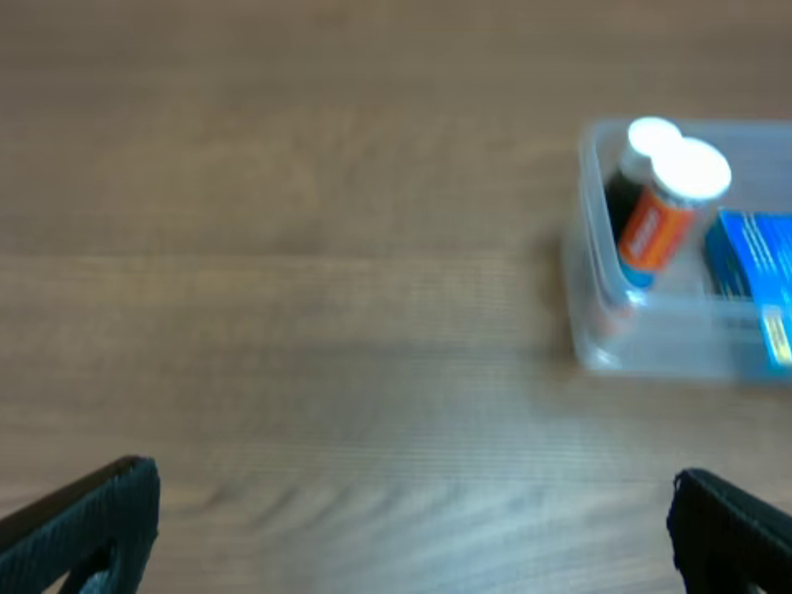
axial distance tip to the container located at (x=665, y=330) = 18 centimetres
left or right from the gripper to the container located at (x=665, y=330) = right
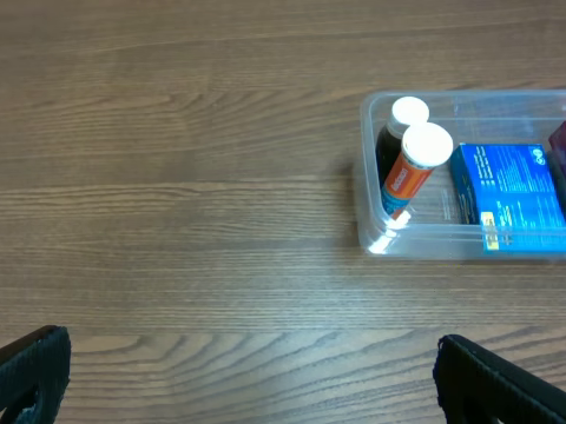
axial distance tip to the blue cardboard carton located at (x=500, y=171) = 28 centimetres
left or right from the gripper to the blue cardboard carton = right
